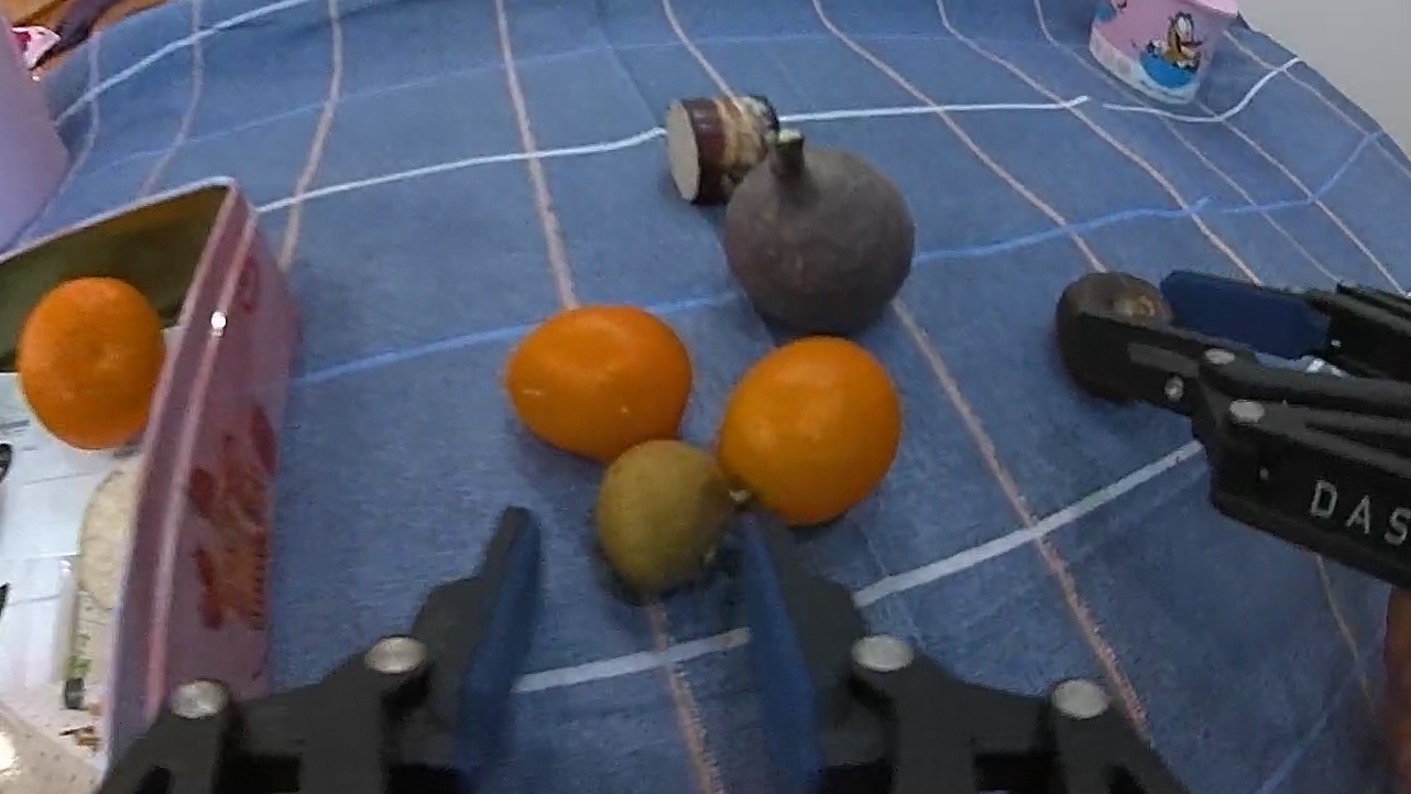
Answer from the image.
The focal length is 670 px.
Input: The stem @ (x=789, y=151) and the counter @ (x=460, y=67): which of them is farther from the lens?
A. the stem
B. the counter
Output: B
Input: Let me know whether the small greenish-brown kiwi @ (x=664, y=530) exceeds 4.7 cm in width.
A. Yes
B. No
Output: B
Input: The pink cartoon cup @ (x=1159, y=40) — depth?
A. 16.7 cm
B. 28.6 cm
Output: B
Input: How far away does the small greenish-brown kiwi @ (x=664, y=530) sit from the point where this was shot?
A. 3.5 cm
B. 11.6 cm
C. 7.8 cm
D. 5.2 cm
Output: B
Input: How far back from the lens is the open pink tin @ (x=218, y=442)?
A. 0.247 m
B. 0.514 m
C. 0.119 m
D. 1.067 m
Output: C
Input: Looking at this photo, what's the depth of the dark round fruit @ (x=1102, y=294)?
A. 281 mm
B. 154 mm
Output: B
